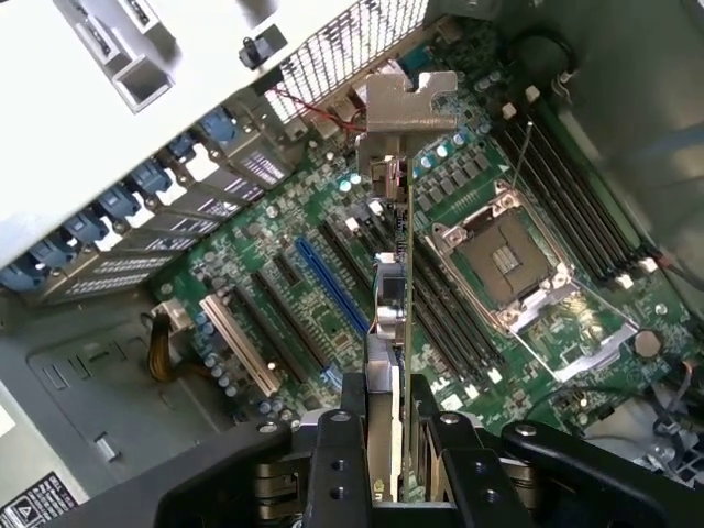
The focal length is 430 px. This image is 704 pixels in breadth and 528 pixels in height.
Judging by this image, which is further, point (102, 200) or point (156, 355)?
point (156, 355)

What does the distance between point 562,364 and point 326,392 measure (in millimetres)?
179

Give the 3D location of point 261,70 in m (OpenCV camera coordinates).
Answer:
(-0.036, -0.079, 0.172)

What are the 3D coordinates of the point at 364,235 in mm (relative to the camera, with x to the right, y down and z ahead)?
(10, -24, 317)

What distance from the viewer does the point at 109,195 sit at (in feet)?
0.655

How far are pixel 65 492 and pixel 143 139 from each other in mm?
155

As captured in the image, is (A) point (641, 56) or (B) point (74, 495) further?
(A) point (641, 56)

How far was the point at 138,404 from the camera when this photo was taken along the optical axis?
25.2 centimetres

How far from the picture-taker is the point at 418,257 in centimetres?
32.1

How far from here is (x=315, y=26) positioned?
6.66 inches

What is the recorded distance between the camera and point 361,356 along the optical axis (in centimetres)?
32.5

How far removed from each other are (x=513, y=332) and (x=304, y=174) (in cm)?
18.8

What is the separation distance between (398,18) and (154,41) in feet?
0.638

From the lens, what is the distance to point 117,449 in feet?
0.710

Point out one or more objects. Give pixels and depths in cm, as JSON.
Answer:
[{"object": "gpu", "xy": [394, 318], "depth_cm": 14.6}, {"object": "open CPU socket", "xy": [513, 264], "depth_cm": 31.9}, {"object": "motherboard", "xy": [264, 330], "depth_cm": 32.1}, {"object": "silver end bracket", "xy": [413, 101], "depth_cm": 11.9}]

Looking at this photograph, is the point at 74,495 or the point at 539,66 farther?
the point at 539,66

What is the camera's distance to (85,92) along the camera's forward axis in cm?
34.1

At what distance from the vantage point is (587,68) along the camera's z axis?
0.861 feet
